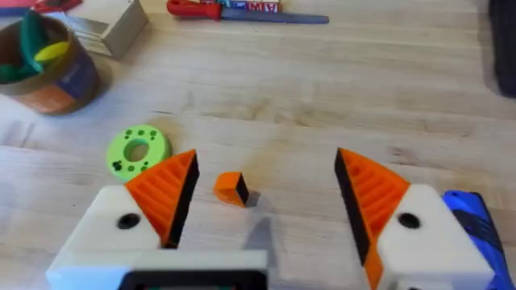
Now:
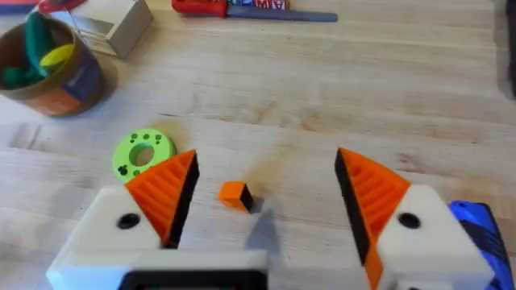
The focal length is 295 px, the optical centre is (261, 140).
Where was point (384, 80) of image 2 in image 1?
[375, 77]
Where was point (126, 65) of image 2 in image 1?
[121, 65]
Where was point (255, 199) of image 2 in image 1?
[251, 193]
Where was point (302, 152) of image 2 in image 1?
[297, 147]
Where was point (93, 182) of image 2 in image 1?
[86, 179]
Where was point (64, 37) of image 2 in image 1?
[59, 35]
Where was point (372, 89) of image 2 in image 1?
[364, 86]
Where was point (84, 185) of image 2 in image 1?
[77, 182]
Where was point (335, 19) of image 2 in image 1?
[326, 21]
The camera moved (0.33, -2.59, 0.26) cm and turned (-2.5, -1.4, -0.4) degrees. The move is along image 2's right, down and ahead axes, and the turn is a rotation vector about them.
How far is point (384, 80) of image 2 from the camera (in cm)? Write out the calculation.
In image 1: (375, 77)
Lens distortion: small
With the camera's turn undone = (375, 77) rotated by (2.5, 1.4, 0.4) degrees = (385, 64)
Disparity in y = 64 - 80 = -16 px
Pixels from centre = 64 - 140 = -76 px
Depth = (focal length · move down - pixels from centre · move ahead) / disparity = (295 · (-2.59) - (-76) · 0.26) / (-16) = (-764.05 - (-19.76)) / (-16) = -744.29 / (-16) = 46.5 cm
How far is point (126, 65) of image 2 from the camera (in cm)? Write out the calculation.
In image 1: (121, 65)
Lens distortion: small
With the camera's turn undone = (121, 65) rotated by (2.5, 1.4, 0.4) degrees = (129, 51)
Disparity in y = 51 - 65 = -14 px
Pixels from centre = 51 - 140 = -89 px
Depth = (focal length · move down - pixels from centre · move ahead) / disparity = (295 · (-2.59) - (-89) · 0.26) / (-14) = (-764.05 - (-23.14)) / (-14) = -740.91 / (-14) = 52.9 cm
